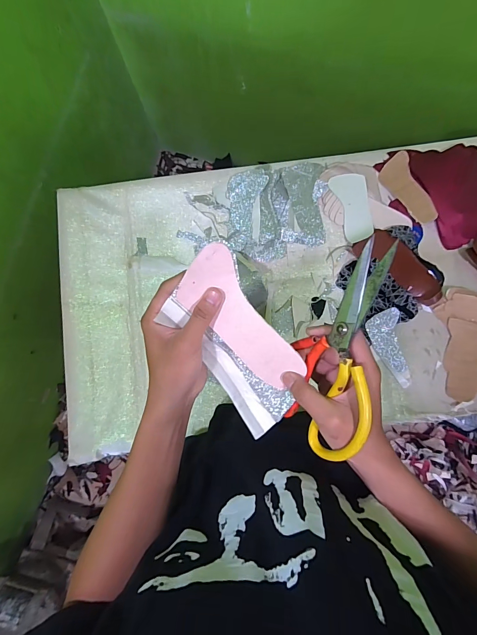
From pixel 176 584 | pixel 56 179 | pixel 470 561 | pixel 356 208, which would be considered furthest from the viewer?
pixel 56 179

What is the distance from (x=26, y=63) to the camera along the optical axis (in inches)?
28.85

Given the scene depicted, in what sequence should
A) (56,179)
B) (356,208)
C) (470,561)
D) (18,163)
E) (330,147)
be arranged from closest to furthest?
(470,561), (356,208), (18,163), (56,179), (330,147)

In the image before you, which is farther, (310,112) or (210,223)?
(310,112)

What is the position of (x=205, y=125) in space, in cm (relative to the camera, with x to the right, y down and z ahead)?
(-14.1, -83.0, 138.1)

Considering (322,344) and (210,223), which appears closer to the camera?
(322,344)

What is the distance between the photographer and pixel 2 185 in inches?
30.39

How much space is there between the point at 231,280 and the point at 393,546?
0.263 meters

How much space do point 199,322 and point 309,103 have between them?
3.988 ft

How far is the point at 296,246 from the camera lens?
0.715m

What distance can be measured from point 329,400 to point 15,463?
126.8 centimetres

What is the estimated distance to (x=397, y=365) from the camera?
67.4cm

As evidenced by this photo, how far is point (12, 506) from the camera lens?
1.172 m

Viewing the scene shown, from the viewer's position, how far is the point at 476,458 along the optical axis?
134.3 centimetres

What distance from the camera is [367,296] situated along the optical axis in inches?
11.15

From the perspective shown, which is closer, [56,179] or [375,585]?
[375,585]

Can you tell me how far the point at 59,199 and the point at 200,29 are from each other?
0.664 metres

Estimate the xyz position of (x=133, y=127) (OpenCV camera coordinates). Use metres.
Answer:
(-0.411, -0.746, 1.250)

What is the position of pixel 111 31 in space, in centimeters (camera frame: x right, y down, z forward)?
(-38.4, -87.1, 96.9)

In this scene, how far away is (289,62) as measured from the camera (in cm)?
102.9

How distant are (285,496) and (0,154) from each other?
0.920 meters

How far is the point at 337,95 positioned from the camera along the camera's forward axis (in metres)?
1.146

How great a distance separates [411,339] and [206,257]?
22.92 inches
